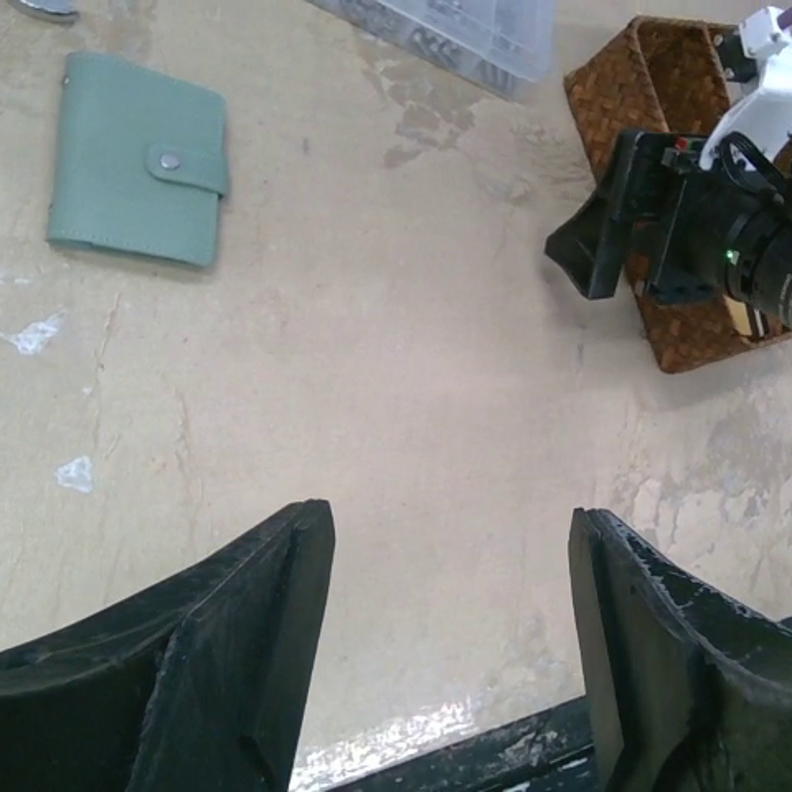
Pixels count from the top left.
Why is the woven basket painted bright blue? The woven basket isn't blue; it's brown.
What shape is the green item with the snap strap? Roughly rectangular with rounded corners
Say whether the card holder @ column 137, row 160 is less than 200 millimetres from the pincer tips. Return a boolean. false
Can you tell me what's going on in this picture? A gripper's two dark jaws reach over a worn beige surface holding a green snap-closure notebook or wallet, a clear plastic case and a woven basket, with another robot arm's black gripper over the basket.
